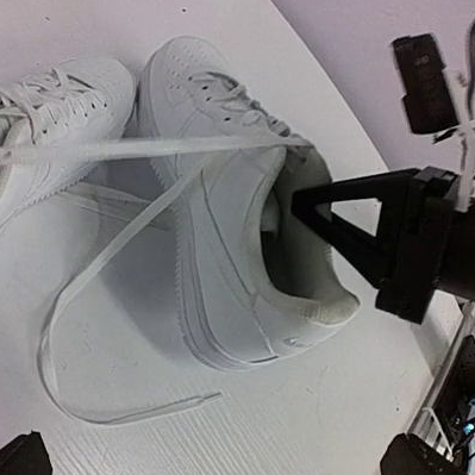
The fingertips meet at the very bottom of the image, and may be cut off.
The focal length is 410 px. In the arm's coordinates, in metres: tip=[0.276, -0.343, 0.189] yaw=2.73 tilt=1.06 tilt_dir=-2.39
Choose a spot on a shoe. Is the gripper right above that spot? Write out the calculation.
Shoe: pixel (44, 107)
Where the gripper would land: (55, 444)
Offset right in the image ~ -0.062 m
Offset up in the image ~ 0.169 m
Image right, in the arm's axes = (cos(yaw), sin(yaw)) = (cos(2.73), sin(2.73)) = (-0.916, 0.400)
Image up, in the arm's axes = (-sin(yaw), cos(yaw)) = (-0.400, -0.916)
Move = offset right * image right + offset up * image up = -0.062 * (-0.916, 0.400) + 0.169 * (-0.400, -0.916) = (-0.011, -0.180) m
New position = tip + move = (0.276, -0.343) + (-0.011, -0.180) = (0.265, -0.523) m
Length of the move = sqrt((-0.011)**2 + (-0.180)**2) = 0.180 m
Lined up (within 0.02 m)? 0.180 >= 0.02, so no
